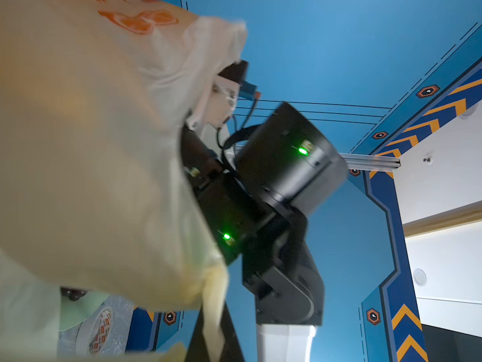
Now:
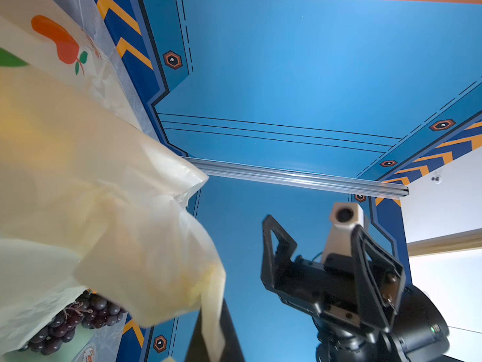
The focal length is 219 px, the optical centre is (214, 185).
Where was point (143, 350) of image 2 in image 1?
[154, 324]
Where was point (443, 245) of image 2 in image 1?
[436, 223]
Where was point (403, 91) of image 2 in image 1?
[390, 58]
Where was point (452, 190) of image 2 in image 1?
[443, 169]
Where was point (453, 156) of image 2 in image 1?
[439, 124]
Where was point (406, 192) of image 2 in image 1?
[398, 164]
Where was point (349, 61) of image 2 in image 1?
[339, 31]
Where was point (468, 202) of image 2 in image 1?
[458, 180]
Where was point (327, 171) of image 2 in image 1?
hidden
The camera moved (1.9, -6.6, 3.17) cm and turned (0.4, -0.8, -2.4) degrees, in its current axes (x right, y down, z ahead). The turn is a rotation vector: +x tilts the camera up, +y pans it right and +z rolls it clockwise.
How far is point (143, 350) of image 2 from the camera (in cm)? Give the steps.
Same point in image 1: (154, 324)
Lens distortion: small, but non-square pixels can throw off triangulation
Depth by eye ≈ 70.9 cm
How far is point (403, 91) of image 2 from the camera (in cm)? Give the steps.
Same point in image 1: (390, 58)
Lens distortion: small, but non-square pixels can throw off triangulation
Depth by eye ≈ 48.5 cm
